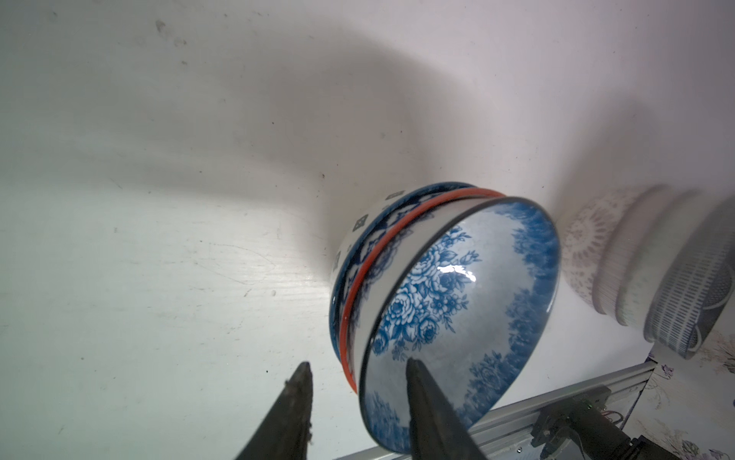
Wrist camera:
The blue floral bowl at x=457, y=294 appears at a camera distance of 16.9 cm.
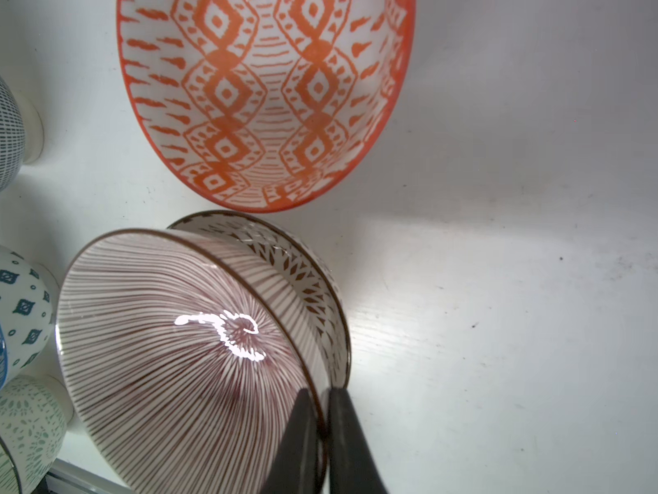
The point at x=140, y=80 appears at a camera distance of 11.4 cm.
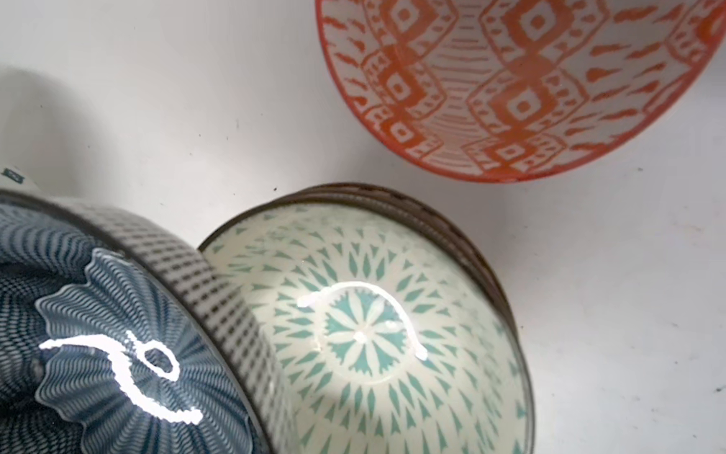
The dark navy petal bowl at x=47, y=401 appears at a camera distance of 12.3 cm.
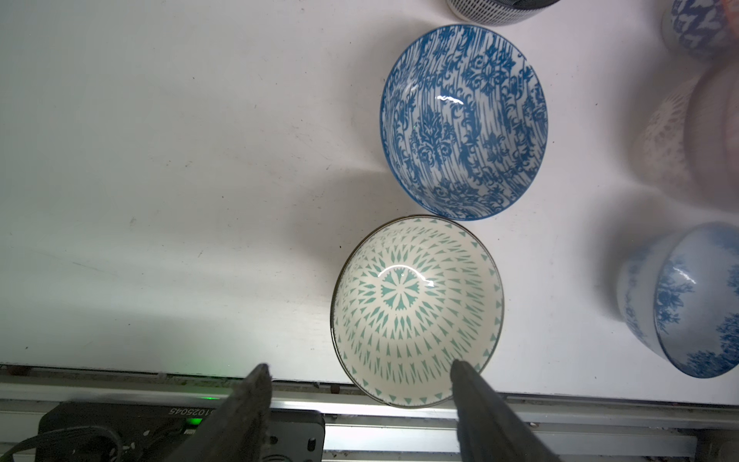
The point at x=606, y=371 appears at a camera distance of 26.1 cm.
